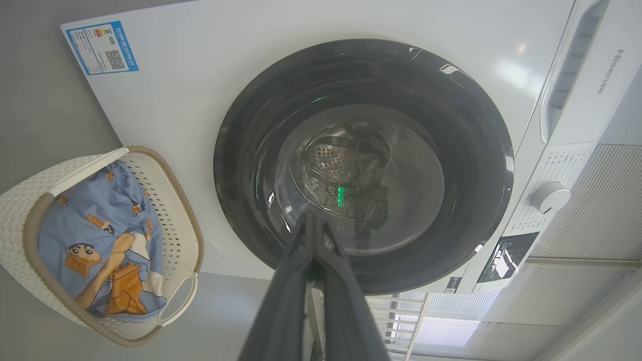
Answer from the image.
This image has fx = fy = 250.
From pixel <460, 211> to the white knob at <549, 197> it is 0.132 metres.
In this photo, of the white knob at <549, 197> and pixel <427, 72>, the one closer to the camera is pixel <427, 72>.
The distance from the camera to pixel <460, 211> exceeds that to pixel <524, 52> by 0.116 metres.
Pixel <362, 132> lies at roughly 0.422 metres from the camera.
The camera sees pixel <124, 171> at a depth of 0.389 metres.
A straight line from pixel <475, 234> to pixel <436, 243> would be 0.066 metres long.
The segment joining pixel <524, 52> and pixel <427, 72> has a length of 0.125 metres.
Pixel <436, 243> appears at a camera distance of 0.444 metres.
